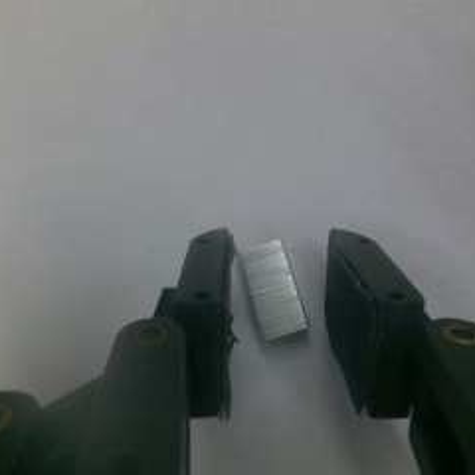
### How wide must the gripper open to fit around the metal staple channel @ [272, 287] in centimeters?
1.1 cm

### From the camera, how far is the metal staple channel @ [272, 287]?
1: 6.7 cm
2: 11.1 cm
2

### Sanity check: how long is the metal staple channel @ [272, 287] really?
1: 4.7 cm
2: 2.3 cm
2

